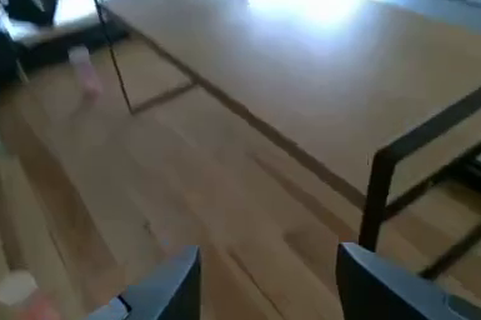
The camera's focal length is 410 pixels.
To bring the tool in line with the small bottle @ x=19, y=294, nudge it left.
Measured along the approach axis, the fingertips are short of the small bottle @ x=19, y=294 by 5.6 inches.
